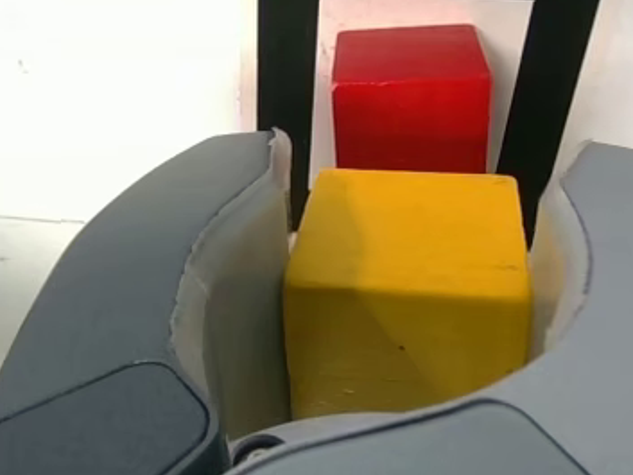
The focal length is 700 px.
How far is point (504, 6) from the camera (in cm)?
20.0
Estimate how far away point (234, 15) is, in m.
0.209
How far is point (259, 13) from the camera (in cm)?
20.8
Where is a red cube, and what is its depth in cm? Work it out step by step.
Position in the image: (411, 95)
Opposite edges: (332, 98), (492, 98)
Apparent span = 492 - 332 = 160 px
Physical span ≈ 3.9 cm
Depth = focal length × physical span / apparent span = 700 × 3.9 / 160 = 17.1 cm
